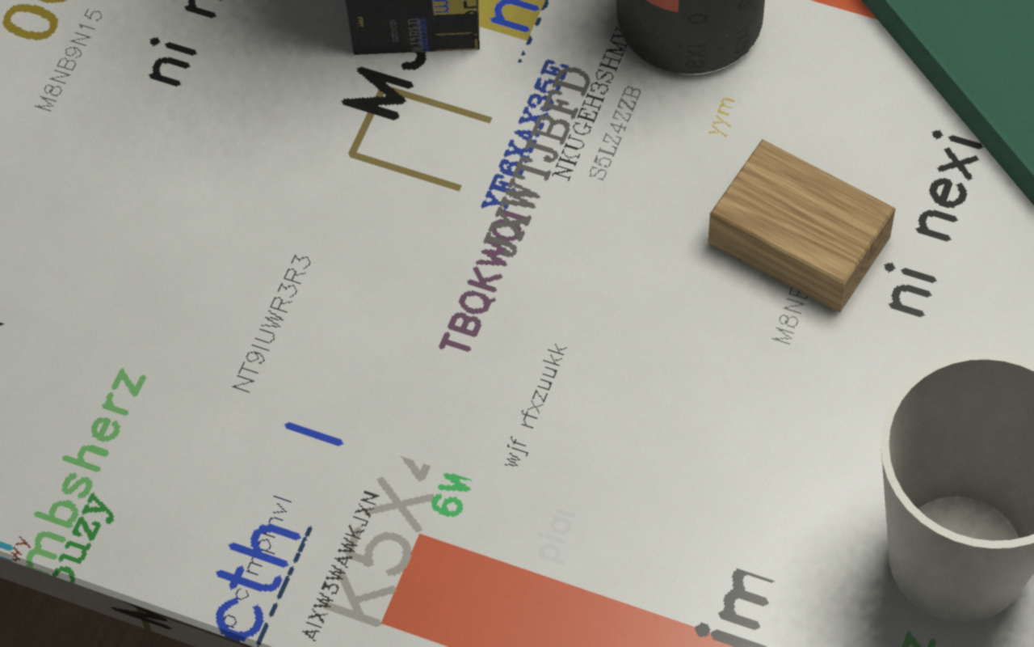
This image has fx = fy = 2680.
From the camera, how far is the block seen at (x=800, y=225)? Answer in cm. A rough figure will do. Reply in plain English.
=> The camera sees the block seen at (x=800, y=225) at a depth of 113 centimeters.
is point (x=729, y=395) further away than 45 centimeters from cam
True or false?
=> True
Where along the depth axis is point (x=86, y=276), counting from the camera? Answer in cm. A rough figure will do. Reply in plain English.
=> From the look of it, point (x=86, y=276) is 116 centimeters from the camera.
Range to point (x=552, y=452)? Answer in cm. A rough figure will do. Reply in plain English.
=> From the look of it, point (x=552, y=452) is 111 centimeters from the camera.
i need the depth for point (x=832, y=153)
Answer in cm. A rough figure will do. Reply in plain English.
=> The depth at point (x=832, y=153) is 118 centimeters.
